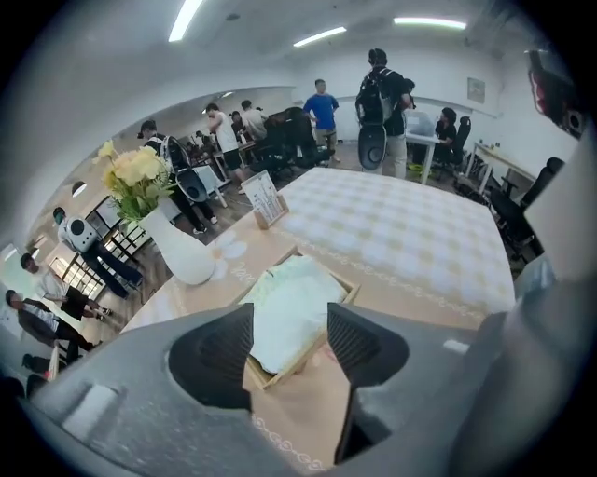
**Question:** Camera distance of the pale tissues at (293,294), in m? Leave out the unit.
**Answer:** 0.155

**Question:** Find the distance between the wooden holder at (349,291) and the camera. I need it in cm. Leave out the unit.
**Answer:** 16.2

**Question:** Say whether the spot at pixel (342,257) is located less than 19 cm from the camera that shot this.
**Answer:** Nope

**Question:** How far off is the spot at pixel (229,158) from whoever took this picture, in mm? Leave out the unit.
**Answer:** 2238

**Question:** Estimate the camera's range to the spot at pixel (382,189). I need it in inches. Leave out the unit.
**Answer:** 17.1

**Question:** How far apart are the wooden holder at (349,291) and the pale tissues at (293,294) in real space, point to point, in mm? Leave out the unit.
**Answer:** 69

